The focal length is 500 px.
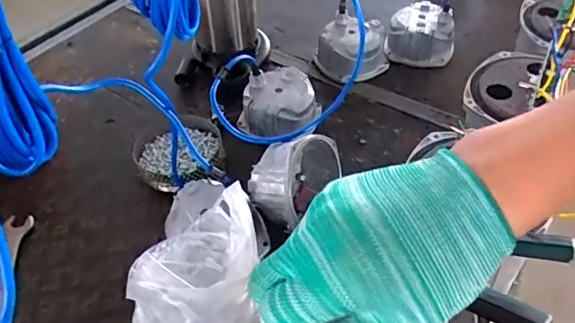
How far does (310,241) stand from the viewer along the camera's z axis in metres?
0.247

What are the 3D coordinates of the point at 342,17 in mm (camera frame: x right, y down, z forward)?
(106, -279, 980)

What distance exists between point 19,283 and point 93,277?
0.093 m

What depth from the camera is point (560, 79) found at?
1.764 feet

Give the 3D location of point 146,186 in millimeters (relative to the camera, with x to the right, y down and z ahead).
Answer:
(-228, 40, 814)

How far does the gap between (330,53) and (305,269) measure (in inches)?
30.20

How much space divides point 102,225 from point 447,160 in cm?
62.4

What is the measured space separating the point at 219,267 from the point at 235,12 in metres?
0.549

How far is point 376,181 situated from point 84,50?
1.014 metres

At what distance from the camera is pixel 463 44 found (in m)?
1.053

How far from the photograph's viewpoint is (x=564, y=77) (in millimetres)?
527

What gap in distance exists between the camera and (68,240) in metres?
0.740

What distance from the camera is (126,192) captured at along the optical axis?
0.809 meters

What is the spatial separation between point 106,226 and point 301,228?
0.582 metres

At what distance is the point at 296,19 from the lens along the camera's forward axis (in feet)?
3.953

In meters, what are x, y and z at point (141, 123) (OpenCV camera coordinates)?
(-0.262, -0.068, 0.905)

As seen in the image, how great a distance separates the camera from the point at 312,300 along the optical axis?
0.770 ft

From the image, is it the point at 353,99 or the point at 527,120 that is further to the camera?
the point at 353,99

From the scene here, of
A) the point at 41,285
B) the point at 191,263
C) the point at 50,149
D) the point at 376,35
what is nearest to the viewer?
the point at 50,149

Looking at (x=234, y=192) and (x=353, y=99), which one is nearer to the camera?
(x=234, y=192)

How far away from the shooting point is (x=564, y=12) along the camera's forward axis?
62.2 centimetres

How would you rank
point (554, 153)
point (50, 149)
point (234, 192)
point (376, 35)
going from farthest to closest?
point (376, 35) → point (234, 192) → point (50, 149) → point (554, 153)

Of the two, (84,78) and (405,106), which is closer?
(405,106)
